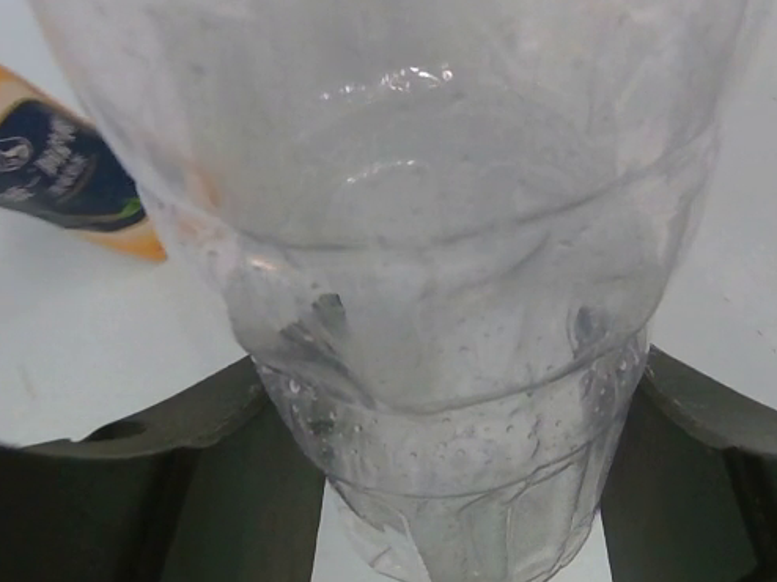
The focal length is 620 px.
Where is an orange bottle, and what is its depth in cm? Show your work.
Position in the image: (38, 162)
Edges: (27, 213), (82, 121)
Apparent span = √((82 - 27)² + (213 - 121)²) = 107 px
Real span ≈ 5.1 cm
Depth = focal length · real span / apparent span = 620 · 5.1 / 107 = 29.6 cm
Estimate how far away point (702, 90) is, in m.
0.331
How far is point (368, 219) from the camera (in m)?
0.291
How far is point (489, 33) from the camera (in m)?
0.305
